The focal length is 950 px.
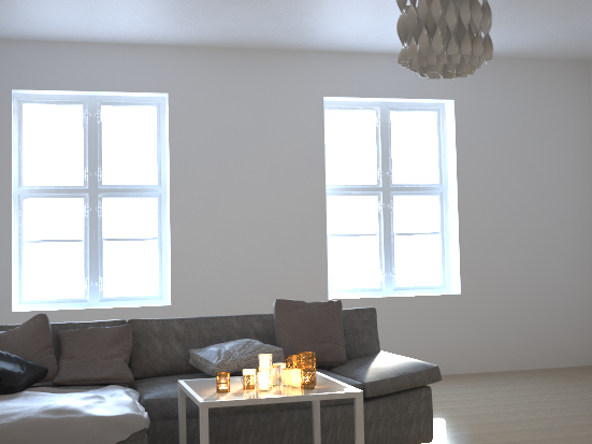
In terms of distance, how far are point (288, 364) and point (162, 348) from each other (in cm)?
116

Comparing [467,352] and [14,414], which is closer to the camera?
[14,414]

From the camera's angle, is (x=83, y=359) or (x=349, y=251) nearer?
(x=83, y=359)

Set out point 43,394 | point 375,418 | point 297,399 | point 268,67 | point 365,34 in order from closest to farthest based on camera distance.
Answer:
point 297,399, point 43,394, point 375,418, point 365,34, point 268,67

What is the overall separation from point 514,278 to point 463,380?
112 centimetres

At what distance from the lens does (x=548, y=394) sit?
7.00 meters

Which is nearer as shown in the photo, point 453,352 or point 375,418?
point 375,418

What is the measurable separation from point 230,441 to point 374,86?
4294mm

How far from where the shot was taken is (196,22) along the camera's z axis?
22.9 feet

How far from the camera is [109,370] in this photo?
5.05 m

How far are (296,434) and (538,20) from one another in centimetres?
394

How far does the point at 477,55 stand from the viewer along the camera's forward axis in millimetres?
3394

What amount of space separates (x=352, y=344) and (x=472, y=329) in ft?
9.75

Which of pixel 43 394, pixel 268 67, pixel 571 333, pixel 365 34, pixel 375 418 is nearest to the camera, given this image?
pixel 43 394

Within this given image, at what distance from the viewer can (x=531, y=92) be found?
8542 mm

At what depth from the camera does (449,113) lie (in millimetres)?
8459

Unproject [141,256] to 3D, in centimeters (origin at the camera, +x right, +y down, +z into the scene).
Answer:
(-127, 28, 789)

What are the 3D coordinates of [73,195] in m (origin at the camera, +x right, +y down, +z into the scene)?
(-1.79, -0.22, 7.76)

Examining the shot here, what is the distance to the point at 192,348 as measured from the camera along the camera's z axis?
17.7 feet

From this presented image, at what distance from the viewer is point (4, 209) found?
7.41 metres

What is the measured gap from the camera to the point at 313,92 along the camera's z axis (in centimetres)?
804

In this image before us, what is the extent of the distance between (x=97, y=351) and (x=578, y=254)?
5.02 meters

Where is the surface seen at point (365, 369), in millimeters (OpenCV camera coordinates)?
(374, 785, 5106)
